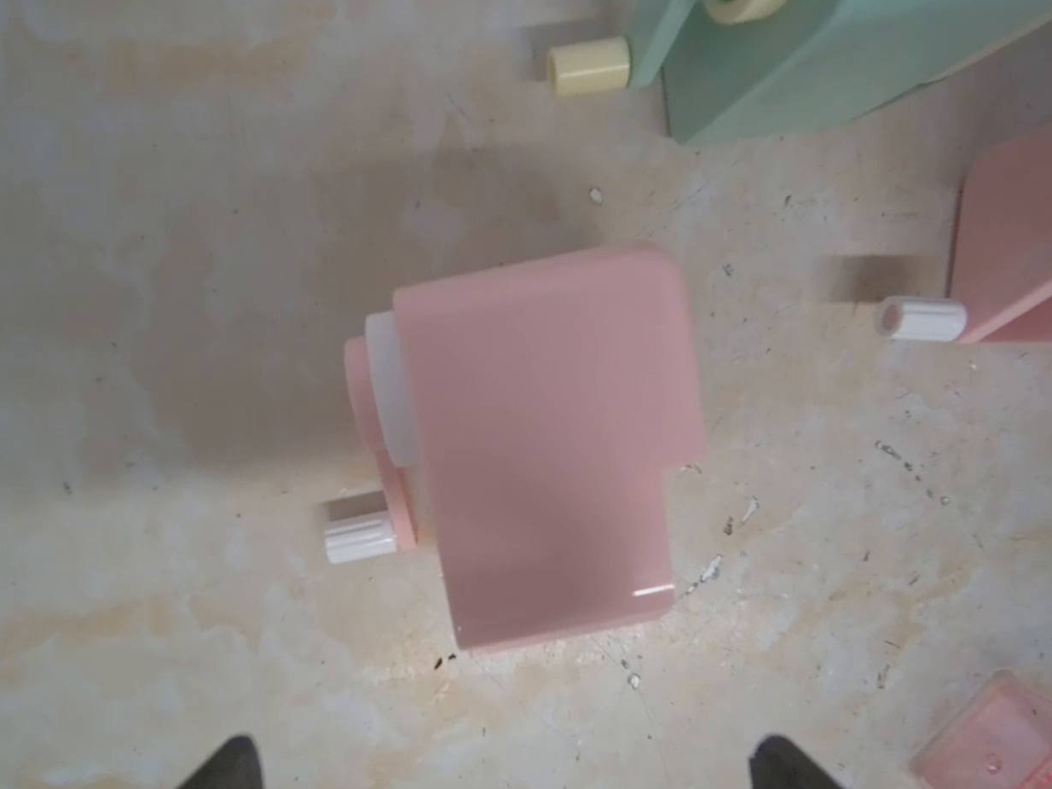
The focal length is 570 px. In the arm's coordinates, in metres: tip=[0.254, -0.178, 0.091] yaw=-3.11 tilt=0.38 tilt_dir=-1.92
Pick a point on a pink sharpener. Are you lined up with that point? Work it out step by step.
Pink sharpener: at (525, 372)
Spot straight below the gripper: (454, 576)
Offset right in the picture ≈ 0.010 m
Offset up in the picture ≈ 0.059 m
Picture right, in the arm's axes = (cos(yaw), sin(yaw)) = (cos(-3.11), sin(-3.11)) = (-1.000, -0.032)
Picture up, in the arm's axes = (-sin(yaw), cos(yaw)) = (0.032, -1.000)
Move = offset right * picture right + offset up * picture up = 0.010 * (-1.000, -0.032) + 0.059 * (0.032, -1.000) = (-0.008, -0.059) m
Goal = tip + move = (0.254, -0.178) + (-0.008, -0.059) = (0.246, -0.237) m
Distance to move = sqrt((-0.008)^2 + (-0.059)^2) = 0.060 m
Lined up (within 0.02 m)? 0.060 >= 0.02, so no
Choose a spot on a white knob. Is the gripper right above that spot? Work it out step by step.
White knob: at (911, 319)
Spot straight below the gripper: (454, 576)
Offset right in the picture ≈ 0.122 m
Offset up in the picture ≈ 0.070 m
Picture right, in the arm's axes = (cos(yaw), sin(yaw)) = (cos(-3.11), sin(-3.11)) = (-1.000, -0.032)
Picture up, in the arm's axes = (-sin(yaw), cos(yaw)) = (0.032, -1.000)
Move = offset right * picture right + offset up * picture up = 0.122 * (-1.000, -0.032) + 0.070 * (0.032, -1.000) = (-0.120, -0.074) m
Goal = tip + move = (0.254, -0.178) + (-0.120, -0.074) = (0.134, -0.252) m
Distance to move = sqrt((-0.120)^2 + (-0.074)^2) = 0.141 m
Lined up (within 0.02 m)? 0.141 >= 0.02, so no
